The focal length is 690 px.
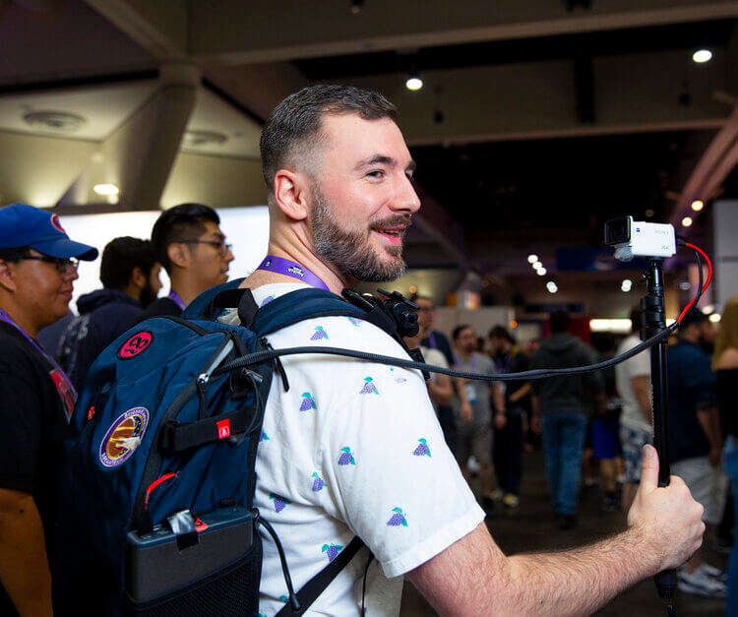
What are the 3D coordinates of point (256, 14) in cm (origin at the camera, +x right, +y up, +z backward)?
(-91, 239, -559)

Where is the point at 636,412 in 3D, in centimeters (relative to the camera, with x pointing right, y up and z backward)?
(161, -63, -415)

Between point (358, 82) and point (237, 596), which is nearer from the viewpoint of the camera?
point (237, 596)

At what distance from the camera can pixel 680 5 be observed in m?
4.92

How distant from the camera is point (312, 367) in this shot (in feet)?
2.81

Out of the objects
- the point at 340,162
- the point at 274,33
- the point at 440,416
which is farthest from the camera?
the point at 274,33

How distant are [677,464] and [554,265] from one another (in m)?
17.2

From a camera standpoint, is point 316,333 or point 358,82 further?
point 358,82

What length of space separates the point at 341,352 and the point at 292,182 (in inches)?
13.2

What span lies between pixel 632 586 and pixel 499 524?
4.44m

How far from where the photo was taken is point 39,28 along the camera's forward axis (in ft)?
18.5

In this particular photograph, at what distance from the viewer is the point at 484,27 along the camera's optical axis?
5.25 meters

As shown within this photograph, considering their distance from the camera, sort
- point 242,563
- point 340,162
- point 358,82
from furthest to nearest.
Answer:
point 358,82 > point 340,162 > point 242,563

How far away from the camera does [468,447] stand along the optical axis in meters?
5.58

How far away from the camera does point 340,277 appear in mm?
1076

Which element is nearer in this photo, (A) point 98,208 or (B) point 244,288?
(B) point 244,288

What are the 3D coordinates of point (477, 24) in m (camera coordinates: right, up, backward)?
(0.83, 2.16, -5.24)

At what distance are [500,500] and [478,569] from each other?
5.47 meters

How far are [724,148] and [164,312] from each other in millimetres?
8184

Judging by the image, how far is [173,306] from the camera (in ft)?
7.43

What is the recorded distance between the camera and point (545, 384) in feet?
17.0

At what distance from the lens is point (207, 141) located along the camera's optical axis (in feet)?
21.5

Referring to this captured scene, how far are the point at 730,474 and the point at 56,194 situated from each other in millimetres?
4444
